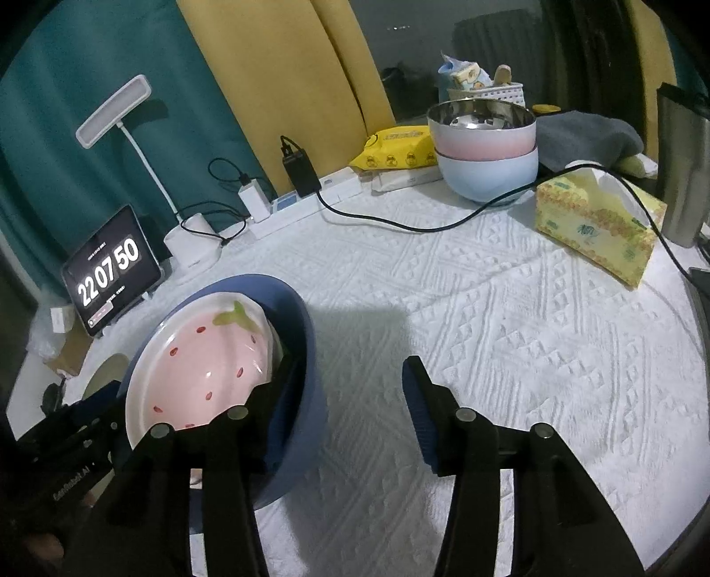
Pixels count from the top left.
Along the camera's viewing axis, the counter located at <510, 320> is 17.3 cm out.
Of point <450, 416> and point <428, 243>, the one in front from the camera's view is point <450, 416>.
Between point <429, 318> and point <264, 120>, the more distant from the lens is point <264, 120>.
Along the camera's viewing axis, point <387, 481> is 12.9 cm out.
